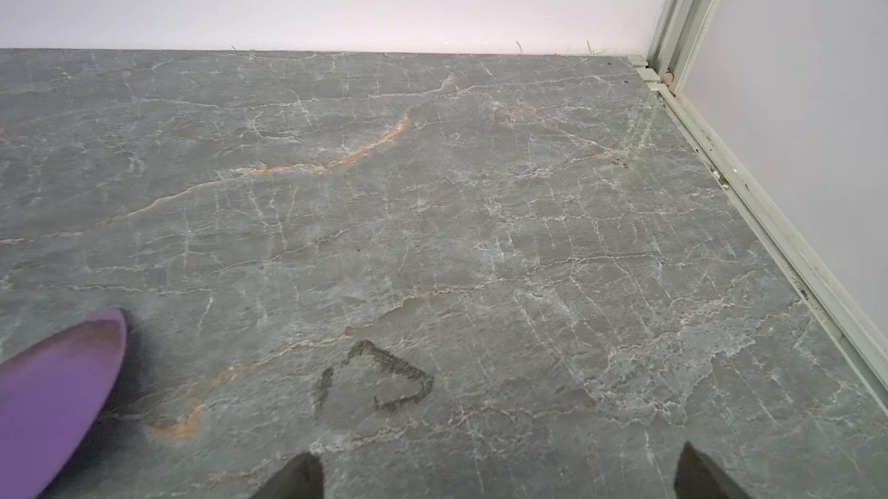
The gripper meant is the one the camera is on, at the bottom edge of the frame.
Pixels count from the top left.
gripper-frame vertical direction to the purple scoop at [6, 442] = down
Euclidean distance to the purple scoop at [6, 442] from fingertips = 16.0 cm
